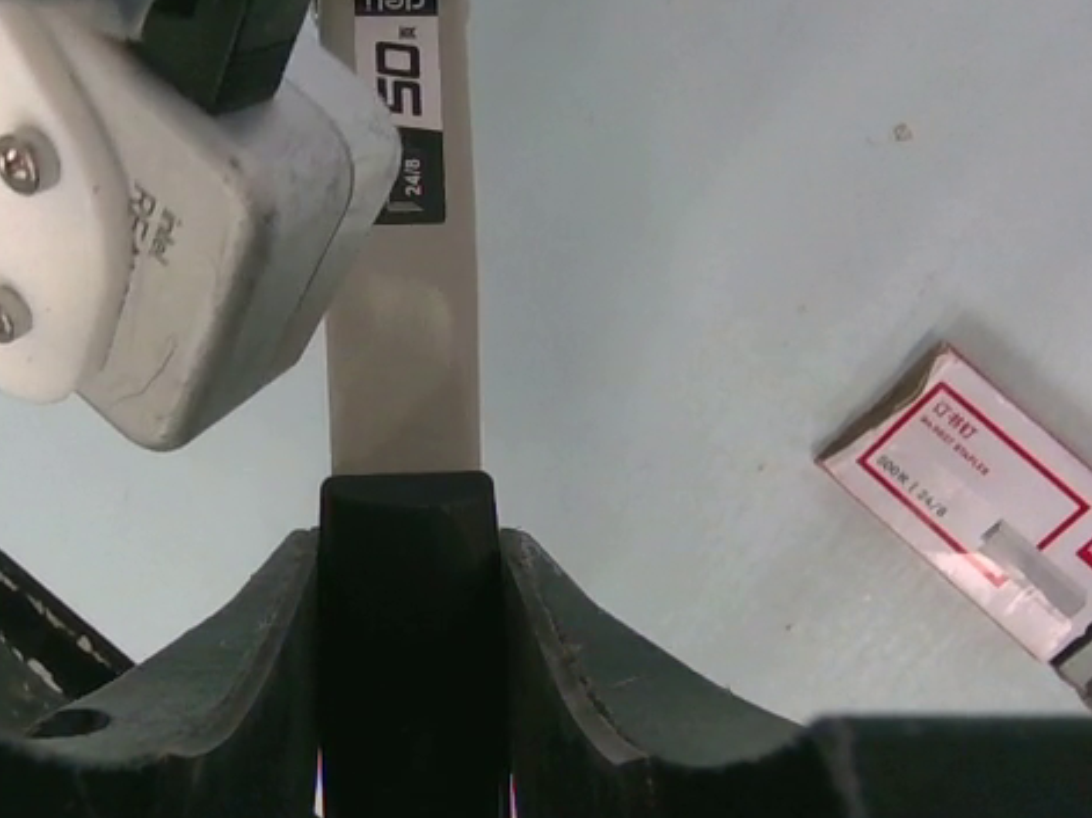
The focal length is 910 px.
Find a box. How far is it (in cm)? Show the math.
Pixel: (1000, 508)
Edges: (941, 571), (1056, 440)
Size in the image = sqrt((1056 - 941)^2 + (571 - 440)^2) = 174 px
Actual size ≈ 3.9 cm
Distance from the camera = focal length * actual size / size in the image = 910 * 3.9 / 174 = 20.4 cm
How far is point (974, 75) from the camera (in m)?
0.211
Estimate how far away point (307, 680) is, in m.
0.095
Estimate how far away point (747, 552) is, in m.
0.238
